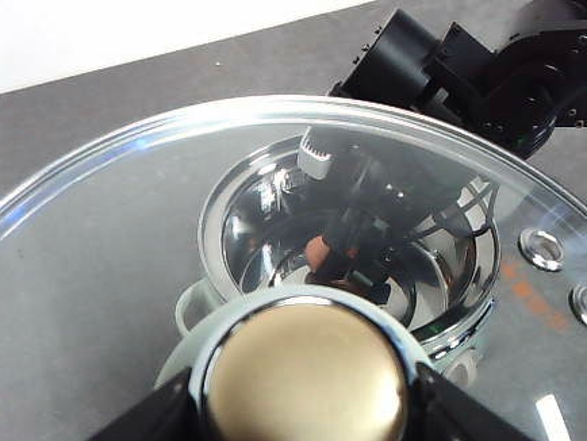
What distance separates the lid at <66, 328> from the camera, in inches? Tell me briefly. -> I'd estimate 22.3 inches.
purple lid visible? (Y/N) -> N
